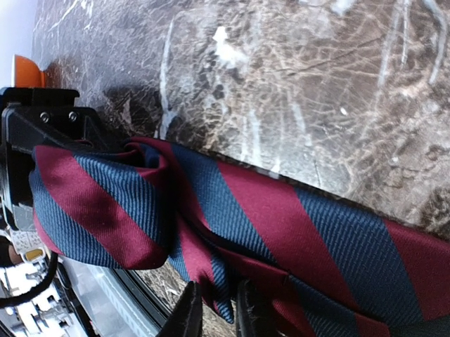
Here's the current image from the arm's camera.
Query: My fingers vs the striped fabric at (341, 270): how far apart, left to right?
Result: Right by 38mm
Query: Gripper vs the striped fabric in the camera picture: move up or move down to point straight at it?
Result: Up
